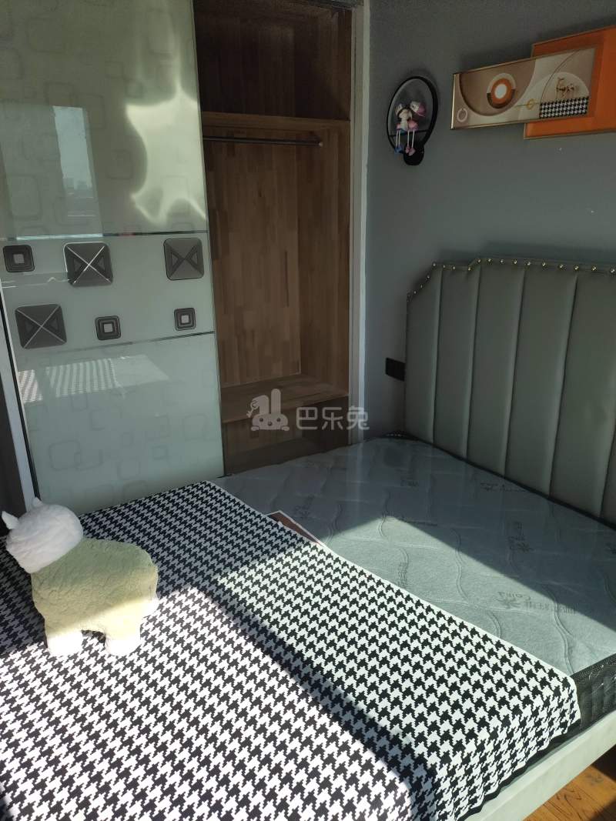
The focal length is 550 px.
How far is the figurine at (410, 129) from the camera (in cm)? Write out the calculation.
Endpoints: (414, 100), (401, 153)
Actual span ≈ 23.8 cm
Apparent span = sqrt((414 - 401)^2 + (153 - 100)^2) = 55 px
Distance = focal length * actual span / apparent span = 550 * 23.8 / 55 = 238.0 cm
